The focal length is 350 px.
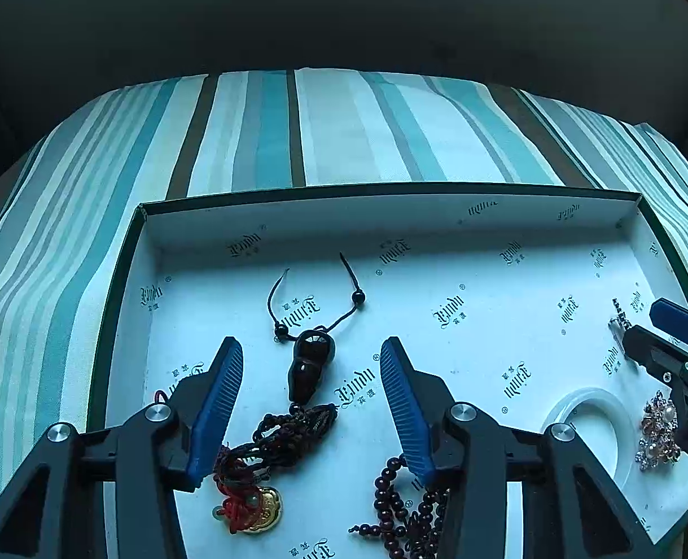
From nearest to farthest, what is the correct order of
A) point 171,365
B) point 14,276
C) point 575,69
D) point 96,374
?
point 96,374 < point 171,365 < point 14,276 < point 575,69

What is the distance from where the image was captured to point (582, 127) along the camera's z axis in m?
0.328

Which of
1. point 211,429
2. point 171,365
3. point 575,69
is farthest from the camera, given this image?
point 575,69

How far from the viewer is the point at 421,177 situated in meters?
0.216

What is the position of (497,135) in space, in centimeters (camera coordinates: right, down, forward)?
(13.7, -12.2, 26.4)

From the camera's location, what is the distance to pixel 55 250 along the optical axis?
0.180 metres

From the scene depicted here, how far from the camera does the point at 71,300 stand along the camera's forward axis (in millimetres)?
152

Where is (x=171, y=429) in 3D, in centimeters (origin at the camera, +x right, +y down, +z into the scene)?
(-4.0, 3.7, 7.0)

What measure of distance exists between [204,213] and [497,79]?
65.0 centimetres

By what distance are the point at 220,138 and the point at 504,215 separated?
0.711 ft

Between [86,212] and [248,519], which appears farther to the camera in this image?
[86,212]

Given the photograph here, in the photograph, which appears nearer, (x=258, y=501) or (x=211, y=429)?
(x=211, y=429)

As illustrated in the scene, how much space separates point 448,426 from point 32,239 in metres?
0.291

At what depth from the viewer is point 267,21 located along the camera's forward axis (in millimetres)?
424

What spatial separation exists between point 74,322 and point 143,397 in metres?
0.065

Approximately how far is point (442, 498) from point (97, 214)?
26.9cm

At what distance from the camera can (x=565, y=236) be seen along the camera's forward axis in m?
0.197

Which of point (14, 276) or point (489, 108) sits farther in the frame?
point (489, 108)

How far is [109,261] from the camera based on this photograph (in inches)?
6.90

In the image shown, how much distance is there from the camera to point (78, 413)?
0.120 metres

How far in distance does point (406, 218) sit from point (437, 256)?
2.7 centimetres

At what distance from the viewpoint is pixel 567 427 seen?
0.070 metres

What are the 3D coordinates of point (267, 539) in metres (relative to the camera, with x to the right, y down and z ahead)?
(-0.026, 0.101, 0.105)
